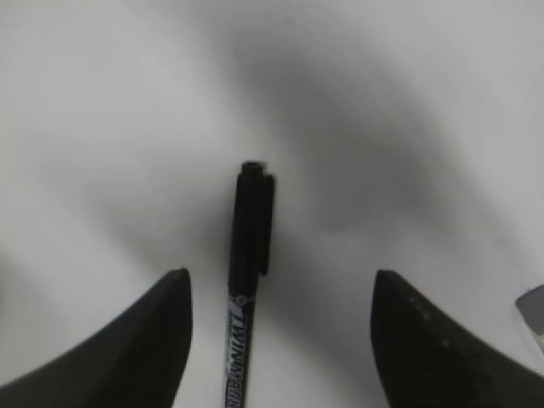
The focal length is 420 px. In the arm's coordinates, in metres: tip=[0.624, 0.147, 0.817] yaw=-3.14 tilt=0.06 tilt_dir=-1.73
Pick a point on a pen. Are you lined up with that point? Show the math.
Pen: pixel (256, 186)
Going straight down, the gripper lands at: (279, 250)
Offset right in the image ≈ -0.008 m
Offset up in the image ≈ 0.028 m
Image right, in the arm's axes = (cos(yaw), sin(yaw)) = (cos(-3.14), sin(-3.14)) = (-1.000, -0.002)
Image up, in the arm's axes = (-sin(yaw), cos(yaw)) = (0.002, -1.000)
Move = offset right · image right + offset up · image up = -0.008 · (-1.000, -0.002) + 0.028 · (0.002, -1.000) = (0.008, -0.028) m
Goal = tip + move = (0.624, 0.147) + (0.008, -0.028) = (0.632, 0.119) m
Length of the move = √(0.008² + (-0.028)²) = 0.029 m
Lined up (within 0.02 m)? 0.029 ≥ 0.02, so no
